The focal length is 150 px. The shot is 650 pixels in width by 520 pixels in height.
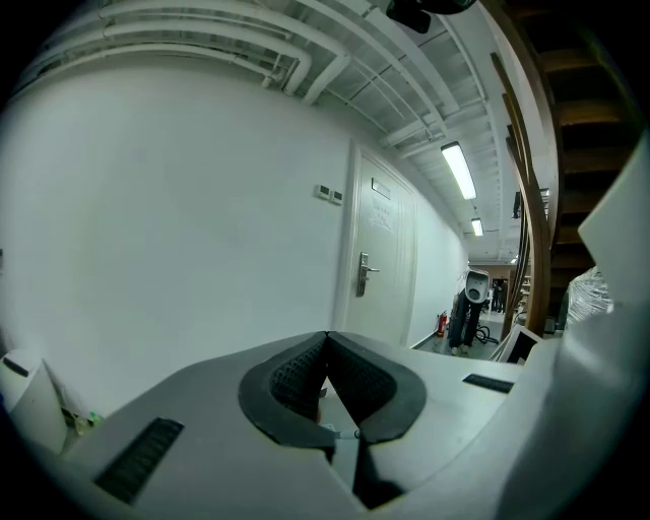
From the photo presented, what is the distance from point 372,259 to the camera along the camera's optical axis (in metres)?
1.42

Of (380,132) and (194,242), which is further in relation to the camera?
(380,132)

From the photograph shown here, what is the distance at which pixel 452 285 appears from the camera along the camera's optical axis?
3.29m

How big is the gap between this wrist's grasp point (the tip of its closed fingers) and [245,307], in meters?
0.86

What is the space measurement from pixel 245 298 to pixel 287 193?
704mm

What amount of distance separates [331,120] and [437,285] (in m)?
3.06

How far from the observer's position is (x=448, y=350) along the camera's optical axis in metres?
1.97

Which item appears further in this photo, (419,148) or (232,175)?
(419,148)

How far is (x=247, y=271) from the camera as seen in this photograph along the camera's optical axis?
31.77 inches

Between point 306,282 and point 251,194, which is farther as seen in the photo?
point 306,282

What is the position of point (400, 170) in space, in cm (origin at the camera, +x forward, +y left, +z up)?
(183.0, -102.7, 124.1)

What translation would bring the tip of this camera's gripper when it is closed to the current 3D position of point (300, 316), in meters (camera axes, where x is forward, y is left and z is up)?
(0.879, 0.186, -0.331)

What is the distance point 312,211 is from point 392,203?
109.1 cm

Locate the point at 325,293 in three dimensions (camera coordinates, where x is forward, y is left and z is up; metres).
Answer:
(1.110, 0.007, -0.247)

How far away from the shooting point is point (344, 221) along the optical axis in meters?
1.23

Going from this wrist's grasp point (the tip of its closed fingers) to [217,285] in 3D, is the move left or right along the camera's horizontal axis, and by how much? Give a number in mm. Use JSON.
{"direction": "left", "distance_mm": 586}

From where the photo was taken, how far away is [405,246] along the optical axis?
5.845 ft

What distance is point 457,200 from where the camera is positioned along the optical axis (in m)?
2.80

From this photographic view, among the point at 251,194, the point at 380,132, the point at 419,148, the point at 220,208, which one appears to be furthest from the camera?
the point at 380,132

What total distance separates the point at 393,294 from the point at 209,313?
1.68m

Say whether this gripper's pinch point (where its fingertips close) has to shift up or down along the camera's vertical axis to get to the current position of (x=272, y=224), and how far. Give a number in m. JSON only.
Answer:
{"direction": "up", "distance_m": 0.264}

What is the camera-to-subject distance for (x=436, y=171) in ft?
7.02

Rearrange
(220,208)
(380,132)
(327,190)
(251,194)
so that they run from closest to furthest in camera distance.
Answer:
(220,208)
(251,194)
(327,190)
(380,132)

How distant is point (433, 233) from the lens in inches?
94.25

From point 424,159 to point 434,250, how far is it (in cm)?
155.1

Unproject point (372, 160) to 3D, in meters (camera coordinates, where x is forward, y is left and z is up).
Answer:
(1.465, -0.497, 1.073)

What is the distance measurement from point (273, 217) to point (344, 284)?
2.375ft
